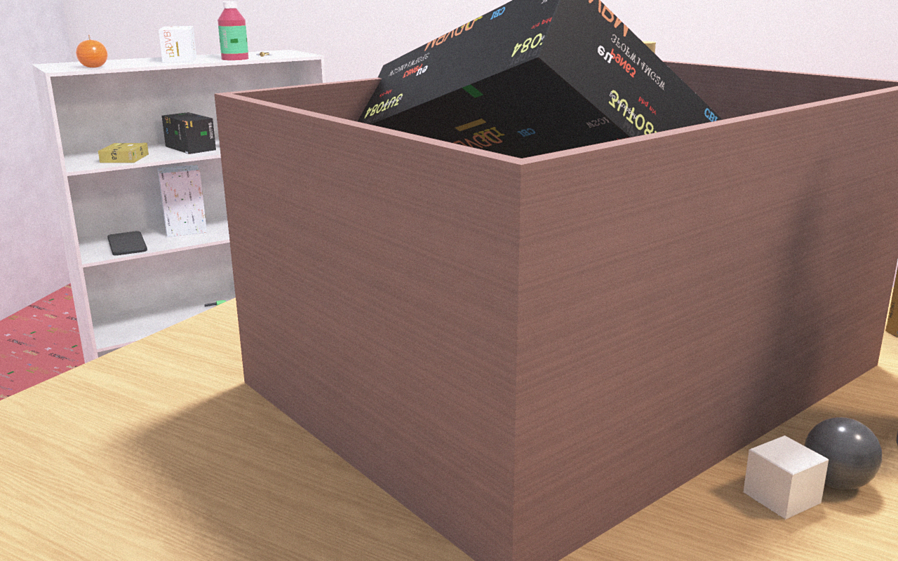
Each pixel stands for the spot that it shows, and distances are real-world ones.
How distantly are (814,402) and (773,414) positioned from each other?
58mm

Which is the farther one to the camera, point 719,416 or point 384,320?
point 719,416

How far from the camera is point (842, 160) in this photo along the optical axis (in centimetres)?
53.1

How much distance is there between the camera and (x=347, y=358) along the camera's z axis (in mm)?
504

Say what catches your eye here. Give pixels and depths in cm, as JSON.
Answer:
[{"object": "cube", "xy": [785, 476], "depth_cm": 47.0}]

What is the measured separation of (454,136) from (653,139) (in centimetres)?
20.6

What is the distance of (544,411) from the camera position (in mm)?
402

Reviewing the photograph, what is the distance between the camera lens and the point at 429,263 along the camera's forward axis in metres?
0.41

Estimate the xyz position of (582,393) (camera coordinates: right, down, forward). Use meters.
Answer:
(0.067, 0.057, 0.419)

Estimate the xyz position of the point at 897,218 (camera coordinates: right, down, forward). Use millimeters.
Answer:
(330, -46, 610)

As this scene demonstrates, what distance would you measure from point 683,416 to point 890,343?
31.6 centimetres

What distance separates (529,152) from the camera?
0.56 meters

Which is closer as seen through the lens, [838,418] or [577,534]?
[577,534]

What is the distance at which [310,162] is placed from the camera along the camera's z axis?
48.5 centimetres

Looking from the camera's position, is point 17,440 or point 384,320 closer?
point 384,320

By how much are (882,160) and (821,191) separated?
8.0cm

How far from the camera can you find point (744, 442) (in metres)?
0.55

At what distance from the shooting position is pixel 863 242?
1.913 feet
